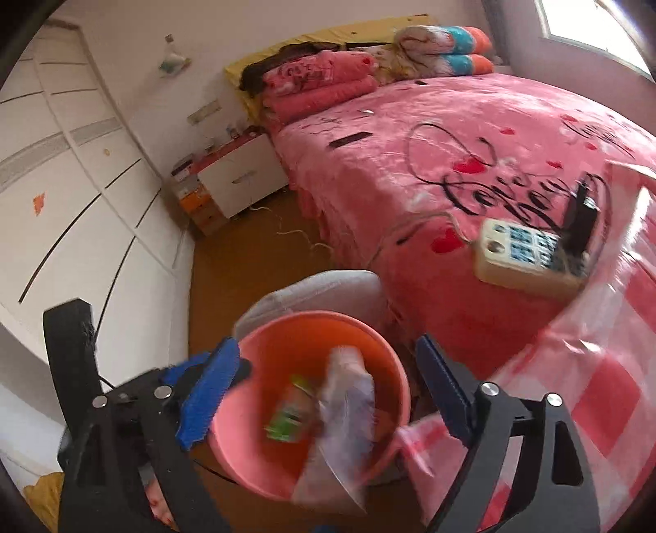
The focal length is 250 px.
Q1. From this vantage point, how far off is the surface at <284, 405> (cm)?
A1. That's 27.0 cm.

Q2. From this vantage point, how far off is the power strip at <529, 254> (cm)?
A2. That's 22.3 cm.

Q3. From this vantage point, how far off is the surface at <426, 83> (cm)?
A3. That's 107.4 cm.

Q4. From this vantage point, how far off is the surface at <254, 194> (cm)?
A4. That's 156.4 cm.

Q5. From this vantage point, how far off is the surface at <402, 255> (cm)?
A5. That's 38.1 cm.

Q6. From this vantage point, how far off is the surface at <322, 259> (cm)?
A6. That's 102.7 cm.

